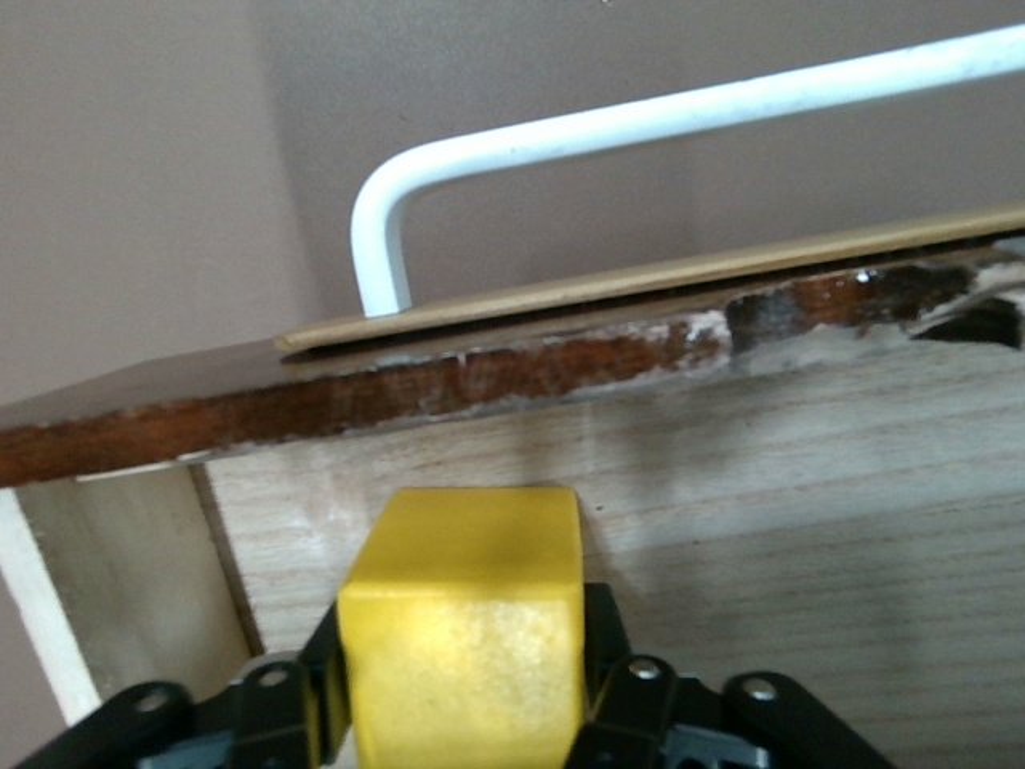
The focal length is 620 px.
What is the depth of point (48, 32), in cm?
24.4
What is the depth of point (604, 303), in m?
0.10
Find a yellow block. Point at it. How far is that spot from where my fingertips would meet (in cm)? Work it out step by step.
Where the fingertips would meet: pixel (475, 612), depth: about 16.4 cm
Yellow block: pixel (460, 599), depth: about 12.2 cm
Forward = object depth - fingertip depth = 12.2 - 16.4 = -4.2 cm
Right of the fingertips: about 0.0 cm
Down from the fingertips: about -1.8 cm
Straight-line distance = sqrt(forward^2 + right^2 + down^2) = sqrt((-4.2)^2 + 0.0^2 + (-1.8)^2) = 4.6 cm
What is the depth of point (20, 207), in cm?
26.3
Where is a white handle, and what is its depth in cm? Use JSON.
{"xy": [984, 55], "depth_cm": 10.4}
